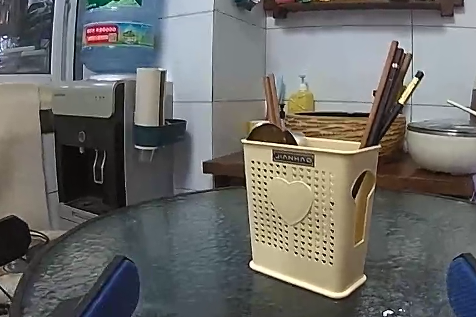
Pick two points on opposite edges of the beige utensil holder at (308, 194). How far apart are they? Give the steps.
Physical size ≈ 13.8 cm
Edges: (248, 211), (369, 221)
Size in the image = √((369 − 248)² + (221 − 211)²) = 121 px
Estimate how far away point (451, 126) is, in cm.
99.0
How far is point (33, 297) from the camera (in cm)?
32.7
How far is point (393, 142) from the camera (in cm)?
111.7
